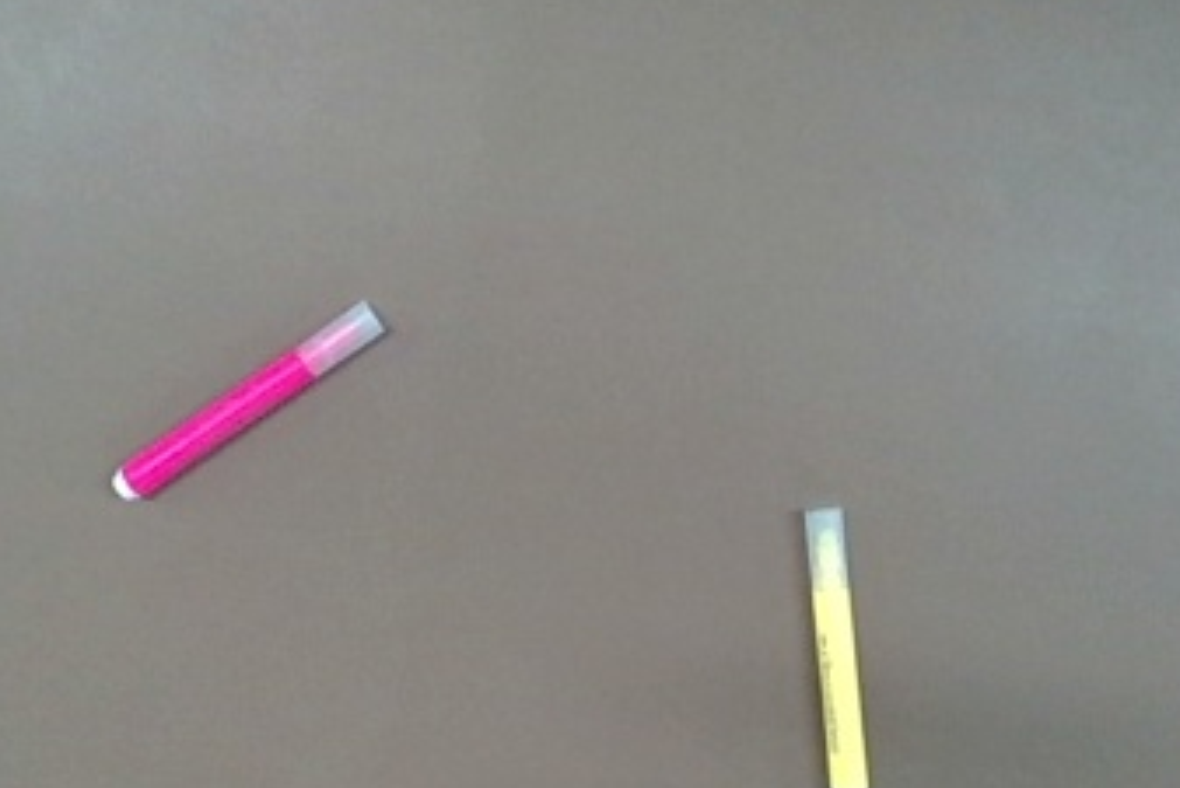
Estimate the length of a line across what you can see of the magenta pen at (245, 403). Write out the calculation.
Actual span ≈ 13.6 cm
Edges: (116, 493), (376, 313)
Span in pixels = √((376 − 116)² + (493 − 313)²) = 316 px
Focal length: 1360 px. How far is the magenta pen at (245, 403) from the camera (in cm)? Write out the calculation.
Depth = focal length × actual span ÷ span in pixels = 1360 × 13.6 ÷ 316 = 58.5 cm
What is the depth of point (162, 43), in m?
0.562
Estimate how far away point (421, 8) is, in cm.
55.7
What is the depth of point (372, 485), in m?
0.592
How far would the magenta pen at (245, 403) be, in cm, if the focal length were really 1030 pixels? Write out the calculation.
Depth = focal length × actual span ÷ span in pixels = 1030 × 13.6 ÷ 316 = 44.3 cm
